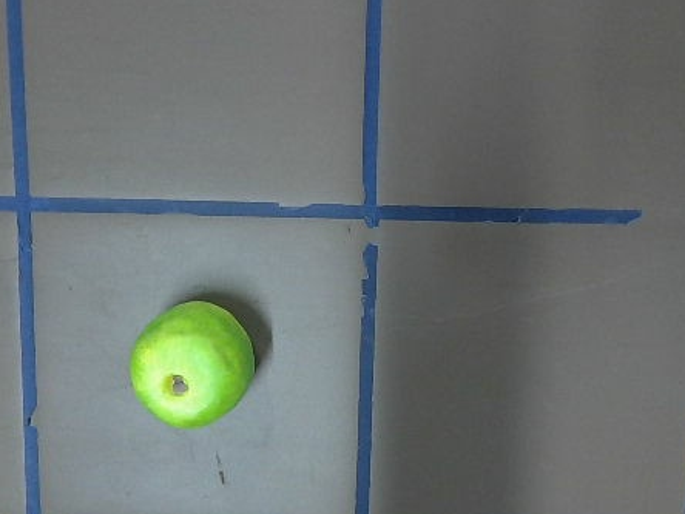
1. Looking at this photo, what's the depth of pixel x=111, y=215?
495 millimeters
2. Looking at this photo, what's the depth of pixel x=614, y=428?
508 millimeters
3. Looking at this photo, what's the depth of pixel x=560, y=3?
479 millimeters
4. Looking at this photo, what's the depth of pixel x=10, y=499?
517 millimeters
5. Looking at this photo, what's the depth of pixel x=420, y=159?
490 millimeters
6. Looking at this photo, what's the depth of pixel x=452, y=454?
511 millimeters
